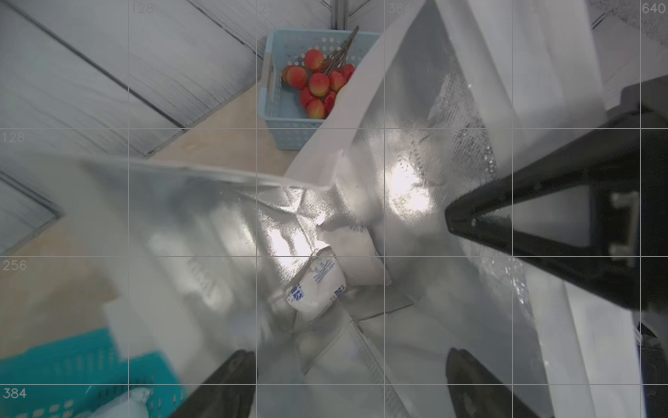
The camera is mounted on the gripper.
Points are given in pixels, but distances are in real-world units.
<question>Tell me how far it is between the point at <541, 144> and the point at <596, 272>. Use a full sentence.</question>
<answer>The Euclidean distance from the point at <541, 144> to the point at <596, 272> measures 5cm.</answer>
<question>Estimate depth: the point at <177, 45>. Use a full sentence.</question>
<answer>The z-distance from the camera to the point at <177, 45> is 40cm.</answer>
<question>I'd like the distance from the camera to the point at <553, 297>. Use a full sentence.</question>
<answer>The image puts the point at <553, 297> at a depth of 11cm.</answer>
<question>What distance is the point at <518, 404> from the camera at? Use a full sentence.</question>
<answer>In this image, the depth of the point at <518, 404> is roughly 6cm.</answer>
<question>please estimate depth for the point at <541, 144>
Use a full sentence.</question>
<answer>From where the picture was taken, the point at <541, 144> is about 9cm away.</answer>
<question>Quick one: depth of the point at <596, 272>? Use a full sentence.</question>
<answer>The z-distance from the camera to the point at <596, 272> is 8cm.</answer>
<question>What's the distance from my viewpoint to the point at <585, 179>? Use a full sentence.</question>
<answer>Seen from the camera, the point at <585, 179> lies at a depth of 7cm.</answer>
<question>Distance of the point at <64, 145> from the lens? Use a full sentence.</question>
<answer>The distance between the camera and the point at <64, 145> comes out to 36cm.</answer>
